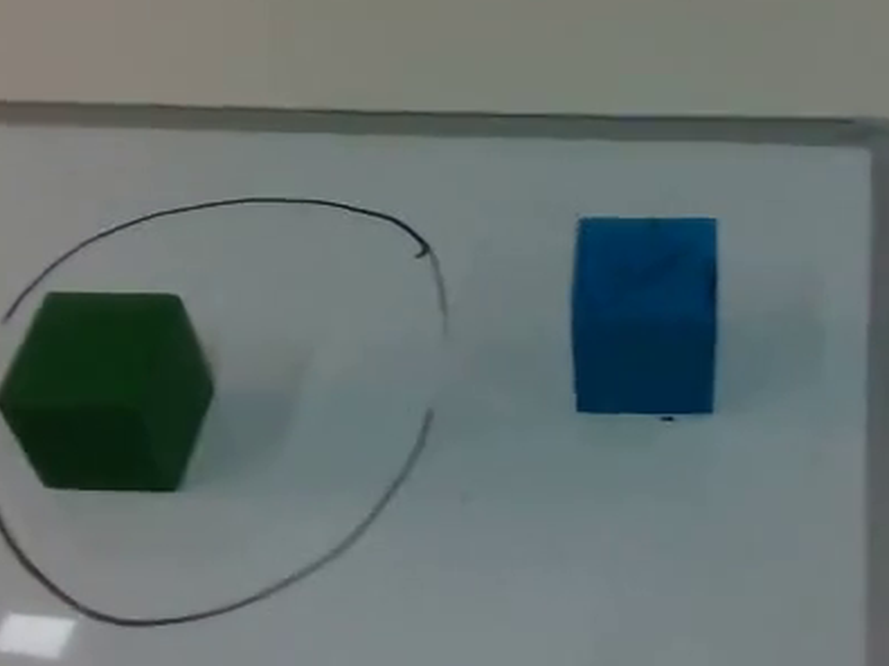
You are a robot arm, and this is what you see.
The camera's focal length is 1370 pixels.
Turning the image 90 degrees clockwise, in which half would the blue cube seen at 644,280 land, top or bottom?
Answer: Bottom
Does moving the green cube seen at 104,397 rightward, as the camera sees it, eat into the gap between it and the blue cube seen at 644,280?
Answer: Yes
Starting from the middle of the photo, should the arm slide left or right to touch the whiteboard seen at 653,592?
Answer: Right
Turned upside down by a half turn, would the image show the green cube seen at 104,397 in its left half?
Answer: No
